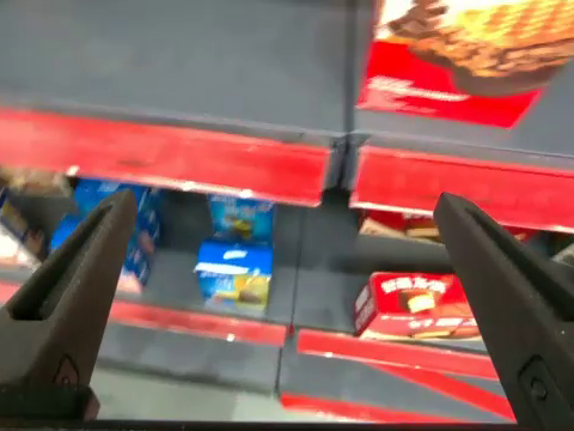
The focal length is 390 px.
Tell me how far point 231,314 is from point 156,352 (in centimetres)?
46.9

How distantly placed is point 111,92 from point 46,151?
60 millimetres

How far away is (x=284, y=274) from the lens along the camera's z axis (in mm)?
619

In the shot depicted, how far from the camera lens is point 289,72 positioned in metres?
0.265

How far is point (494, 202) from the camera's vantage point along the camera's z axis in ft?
0.803

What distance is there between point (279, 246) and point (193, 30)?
1.338ft

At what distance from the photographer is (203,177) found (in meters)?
0.253

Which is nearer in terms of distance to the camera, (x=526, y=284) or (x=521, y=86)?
(x=526, y=284)

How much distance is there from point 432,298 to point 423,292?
0.012 metres

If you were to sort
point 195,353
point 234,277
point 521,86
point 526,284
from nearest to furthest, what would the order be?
point 526,284
point 521,86
point 234,277
point 195,353

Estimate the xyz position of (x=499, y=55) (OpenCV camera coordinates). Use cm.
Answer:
(10.5, -8.0, 20.0)

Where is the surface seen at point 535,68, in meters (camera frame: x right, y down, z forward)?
(0.125, -0.074, 0.204)

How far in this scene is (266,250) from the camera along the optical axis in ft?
1.662

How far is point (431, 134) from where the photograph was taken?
0.235 metres

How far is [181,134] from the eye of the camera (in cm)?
24.0

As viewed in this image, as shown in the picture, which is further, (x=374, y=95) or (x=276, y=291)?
(x=276, y=291)

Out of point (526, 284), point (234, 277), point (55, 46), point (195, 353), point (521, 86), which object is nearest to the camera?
point (526, 284)

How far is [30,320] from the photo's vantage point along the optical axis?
0.075 m

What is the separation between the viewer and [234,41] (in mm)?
279

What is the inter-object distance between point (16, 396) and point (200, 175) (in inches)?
7.99

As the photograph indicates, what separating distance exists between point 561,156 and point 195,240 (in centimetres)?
50.9

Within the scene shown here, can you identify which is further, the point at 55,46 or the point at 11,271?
the point at 11,271

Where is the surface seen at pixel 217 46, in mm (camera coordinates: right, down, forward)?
(-51, -122, 276)
